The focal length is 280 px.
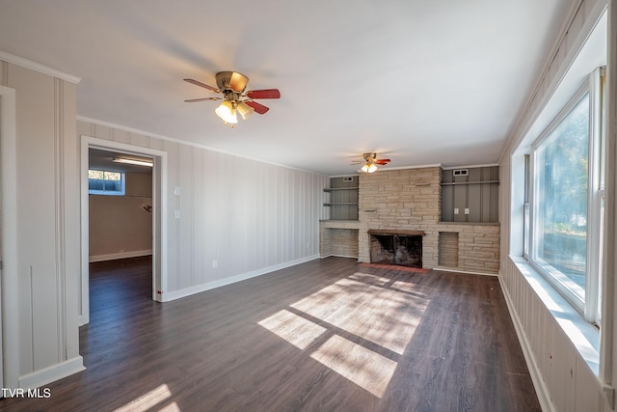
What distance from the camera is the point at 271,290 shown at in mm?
4586

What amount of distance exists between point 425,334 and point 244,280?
338 cm

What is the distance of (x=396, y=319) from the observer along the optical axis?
338cm

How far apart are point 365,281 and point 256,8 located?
15.5 ft

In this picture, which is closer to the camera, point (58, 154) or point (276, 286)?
point (58, 154)

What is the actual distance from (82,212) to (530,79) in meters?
4.77

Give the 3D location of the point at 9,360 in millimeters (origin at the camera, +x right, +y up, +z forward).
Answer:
(-2125, -1095, 1960)

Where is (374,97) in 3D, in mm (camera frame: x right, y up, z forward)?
(615, 1005, 2570)

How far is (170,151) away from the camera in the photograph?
4.13 meters

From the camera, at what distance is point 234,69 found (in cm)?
208

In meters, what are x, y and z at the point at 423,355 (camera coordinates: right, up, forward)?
(1.07, -1.38, 2.55)

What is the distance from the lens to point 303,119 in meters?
3.17

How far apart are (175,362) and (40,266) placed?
1.31 m

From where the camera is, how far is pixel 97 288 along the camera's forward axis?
4.73m

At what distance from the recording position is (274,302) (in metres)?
4.01

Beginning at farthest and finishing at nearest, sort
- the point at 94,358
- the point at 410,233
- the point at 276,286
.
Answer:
the point at 410,233 > the point at 276,286 > the point at 94,358

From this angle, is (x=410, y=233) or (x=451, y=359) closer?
(x=451, y=359)

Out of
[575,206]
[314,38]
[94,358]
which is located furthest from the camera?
[94,358]

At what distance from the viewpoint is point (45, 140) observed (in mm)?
2160

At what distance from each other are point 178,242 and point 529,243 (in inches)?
189

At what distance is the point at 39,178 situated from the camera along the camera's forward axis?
2127 mm

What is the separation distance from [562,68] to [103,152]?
6.47 meters

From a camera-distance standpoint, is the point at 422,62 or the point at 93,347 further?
the point at 93,347
